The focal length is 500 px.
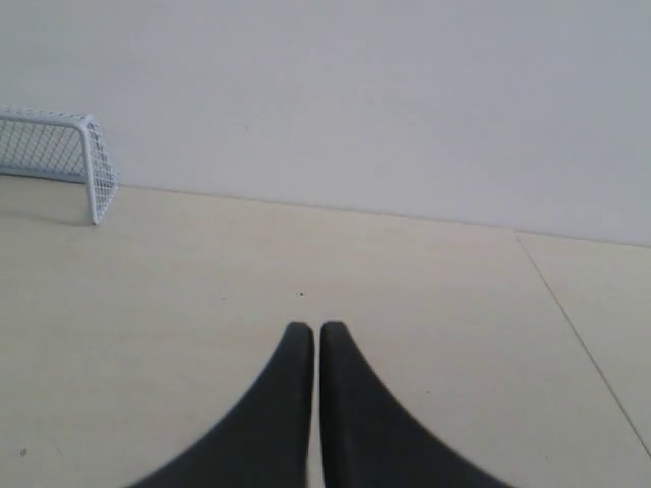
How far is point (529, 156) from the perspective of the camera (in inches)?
24.63

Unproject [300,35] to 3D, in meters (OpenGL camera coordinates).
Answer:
(-0.025, 0.198, -0.530)

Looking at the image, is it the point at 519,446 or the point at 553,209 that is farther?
the point at 553,209

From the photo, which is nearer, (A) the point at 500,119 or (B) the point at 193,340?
(B) the point at 193,340

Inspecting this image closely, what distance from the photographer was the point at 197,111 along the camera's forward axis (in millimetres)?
581

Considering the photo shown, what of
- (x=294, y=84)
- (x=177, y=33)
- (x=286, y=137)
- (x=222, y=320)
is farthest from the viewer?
(x=286, y=137)

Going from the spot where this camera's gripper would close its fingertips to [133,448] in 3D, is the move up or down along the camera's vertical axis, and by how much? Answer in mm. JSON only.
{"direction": "down", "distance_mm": 132}

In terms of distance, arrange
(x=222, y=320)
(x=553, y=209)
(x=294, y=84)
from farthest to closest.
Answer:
(x=553, y=209)
(x=294, y=84)
(x=222, y=320)

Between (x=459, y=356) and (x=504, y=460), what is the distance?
4.13 inches

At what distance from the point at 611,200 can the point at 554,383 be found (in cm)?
30.7

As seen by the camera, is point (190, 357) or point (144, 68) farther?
point (144, 68)

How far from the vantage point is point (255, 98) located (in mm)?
572

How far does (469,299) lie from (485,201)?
16.2 centimetres

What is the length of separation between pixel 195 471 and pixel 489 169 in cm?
62.6

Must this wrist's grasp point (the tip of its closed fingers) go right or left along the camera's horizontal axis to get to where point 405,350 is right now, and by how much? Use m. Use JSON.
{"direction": "right", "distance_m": 0.079}

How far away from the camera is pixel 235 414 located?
0.077m

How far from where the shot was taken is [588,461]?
1.371 feet

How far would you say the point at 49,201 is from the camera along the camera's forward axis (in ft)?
1.933

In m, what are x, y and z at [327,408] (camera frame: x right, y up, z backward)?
(0.001, -0.033, -0.090)

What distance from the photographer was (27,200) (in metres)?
0.585

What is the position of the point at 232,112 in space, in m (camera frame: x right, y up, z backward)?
(-0.106, 0.129, -0.581)

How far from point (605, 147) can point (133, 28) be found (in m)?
0.561

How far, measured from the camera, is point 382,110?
58.4 cm

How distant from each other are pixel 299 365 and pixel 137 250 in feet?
1.611

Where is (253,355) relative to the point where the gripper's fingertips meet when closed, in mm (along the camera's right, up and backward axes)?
(-63, -87, -332)

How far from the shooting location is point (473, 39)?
0.536 m

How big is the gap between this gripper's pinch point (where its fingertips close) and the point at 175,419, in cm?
31.8
